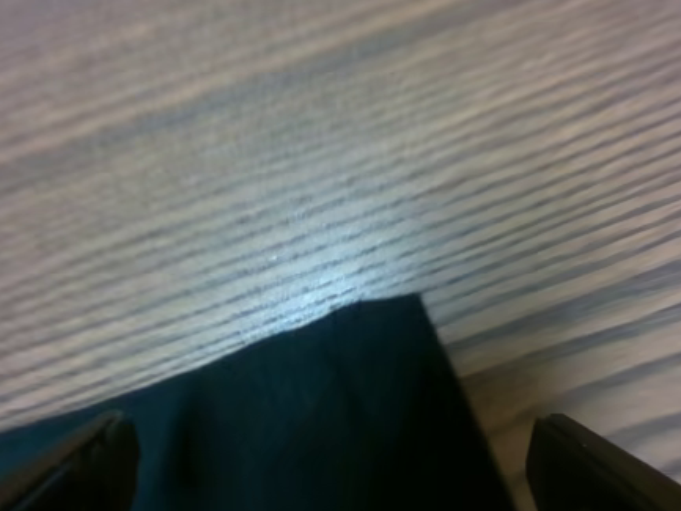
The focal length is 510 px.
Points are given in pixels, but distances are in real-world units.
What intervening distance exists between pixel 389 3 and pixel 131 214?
93mm

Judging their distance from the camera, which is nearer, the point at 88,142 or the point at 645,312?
the point at 645,312

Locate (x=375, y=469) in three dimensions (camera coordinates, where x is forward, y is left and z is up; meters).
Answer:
(0.119, -0.008, -0.050)

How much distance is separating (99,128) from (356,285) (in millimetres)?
86

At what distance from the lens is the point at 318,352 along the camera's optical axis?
0.413 feet

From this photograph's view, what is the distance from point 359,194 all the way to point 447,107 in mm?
33

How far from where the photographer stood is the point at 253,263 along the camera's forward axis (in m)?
0.132

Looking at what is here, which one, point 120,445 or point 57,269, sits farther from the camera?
point 57,269

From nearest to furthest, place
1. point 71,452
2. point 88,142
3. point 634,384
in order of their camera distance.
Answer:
point 71,452 → point 634,384 → point 88,142

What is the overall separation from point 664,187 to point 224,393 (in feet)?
0.396

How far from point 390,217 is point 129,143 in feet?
0.250

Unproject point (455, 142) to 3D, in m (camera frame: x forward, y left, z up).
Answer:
(0.134, -0.030, 0.030)

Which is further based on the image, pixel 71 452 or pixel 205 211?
pixel 205 211

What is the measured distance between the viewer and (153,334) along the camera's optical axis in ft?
0.428

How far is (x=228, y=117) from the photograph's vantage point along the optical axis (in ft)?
0.463

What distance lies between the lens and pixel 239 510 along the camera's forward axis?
0.120 meters

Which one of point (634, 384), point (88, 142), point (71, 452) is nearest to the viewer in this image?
point (71, 452)

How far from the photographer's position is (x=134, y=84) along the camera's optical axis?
14.6 centimetres

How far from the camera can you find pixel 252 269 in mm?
132

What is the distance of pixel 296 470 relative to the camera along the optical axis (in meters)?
0.121

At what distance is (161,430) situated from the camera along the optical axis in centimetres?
12.5

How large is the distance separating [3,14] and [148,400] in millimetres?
128

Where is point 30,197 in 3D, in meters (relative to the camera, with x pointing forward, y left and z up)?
(0.141, 0.087, 0.016)
